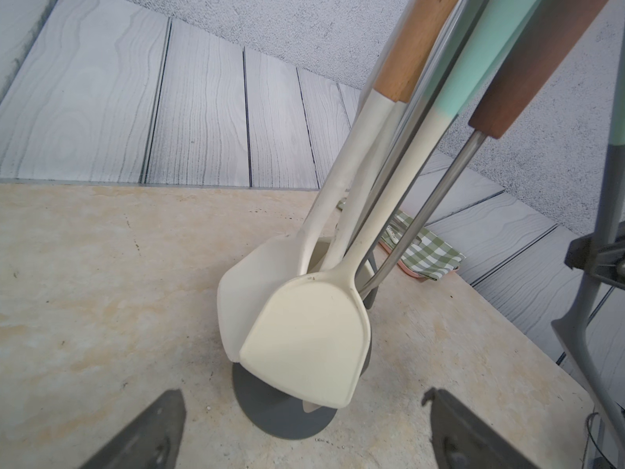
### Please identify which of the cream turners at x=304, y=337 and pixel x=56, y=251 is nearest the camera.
the cream turners at x=304, y=337

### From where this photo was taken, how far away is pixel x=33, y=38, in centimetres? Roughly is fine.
32 cm

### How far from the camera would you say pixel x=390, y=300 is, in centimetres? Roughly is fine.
51 cm

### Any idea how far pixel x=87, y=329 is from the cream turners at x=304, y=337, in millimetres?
239 mm

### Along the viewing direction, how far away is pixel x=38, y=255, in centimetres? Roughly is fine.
29 cm

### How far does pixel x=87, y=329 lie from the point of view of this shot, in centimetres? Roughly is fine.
26 cm

